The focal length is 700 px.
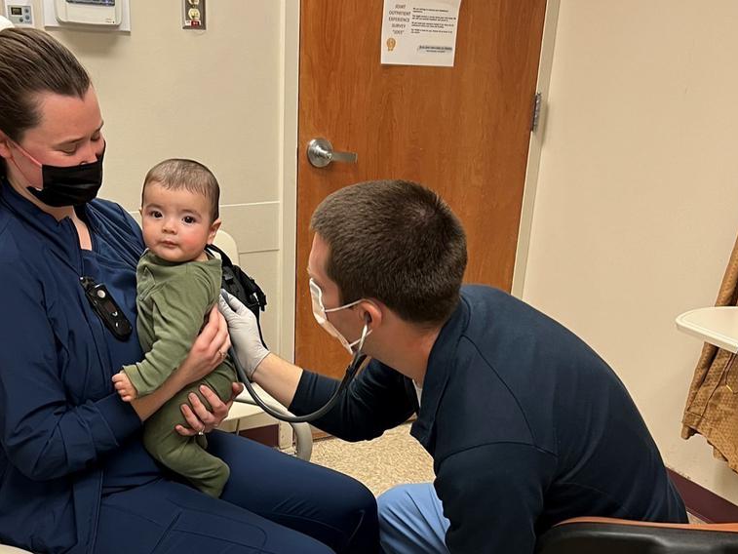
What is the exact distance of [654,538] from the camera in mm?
1012

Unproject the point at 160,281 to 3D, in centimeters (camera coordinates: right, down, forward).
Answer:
(-38, 1, 127)

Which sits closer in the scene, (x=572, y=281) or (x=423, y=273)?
(x=423, y=273)

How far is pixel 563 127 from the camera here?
2.63 m

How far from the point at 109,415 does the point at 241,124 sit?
1.21m

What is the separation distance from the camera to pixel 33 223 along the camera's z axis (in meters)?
1.14

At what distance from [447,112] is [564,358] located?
153 cm

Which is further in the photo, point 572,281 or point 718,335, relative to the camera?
point 572,281

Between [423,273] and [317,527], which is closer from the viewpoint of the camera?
[423,273]

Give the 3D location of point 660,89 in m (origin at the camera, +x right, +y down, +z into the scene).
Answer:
(0.94, -0.60, 2.28)

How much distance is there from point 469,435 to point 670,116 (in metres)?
1.65

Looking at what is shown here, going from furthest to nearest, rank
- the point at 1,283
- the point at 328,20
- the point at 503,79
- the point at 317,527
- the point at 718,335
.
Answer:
the point at 503,79, the point at 328,20, the point at 718,335, the point at 317,527, the point at 1,283

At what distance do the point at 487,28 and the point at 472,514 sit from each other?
1.90 meters

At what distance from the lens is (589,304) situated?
2618mm

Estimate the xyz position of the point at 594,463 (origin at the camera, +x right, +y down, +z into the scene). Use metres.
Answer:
(0.35, 0.29, 1.10)

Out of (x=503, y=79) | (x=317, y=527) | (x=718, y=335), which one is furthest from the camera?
(x=503, y=79)

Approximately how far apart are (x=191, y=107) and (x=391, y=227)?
118 cm

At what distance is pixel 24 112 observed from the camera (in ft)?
3.55

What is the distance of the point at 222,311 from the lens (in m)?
1.42

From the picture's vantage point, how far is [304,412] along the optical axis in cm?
147

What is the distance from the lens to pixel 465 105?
251 centimetres

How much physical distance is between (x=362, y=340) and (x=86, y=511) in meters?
0.54

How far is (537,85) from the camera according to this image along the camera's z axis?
264 cm
